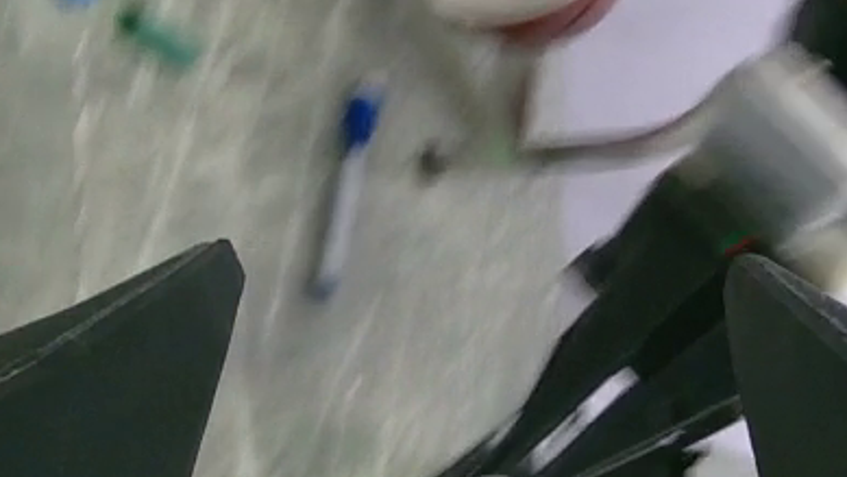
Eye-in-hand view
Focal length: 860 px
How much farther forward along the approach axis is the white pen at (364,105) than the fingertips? roughly 21.0 cm
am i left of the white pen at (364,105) no
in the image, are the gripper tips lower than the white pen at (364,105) yes
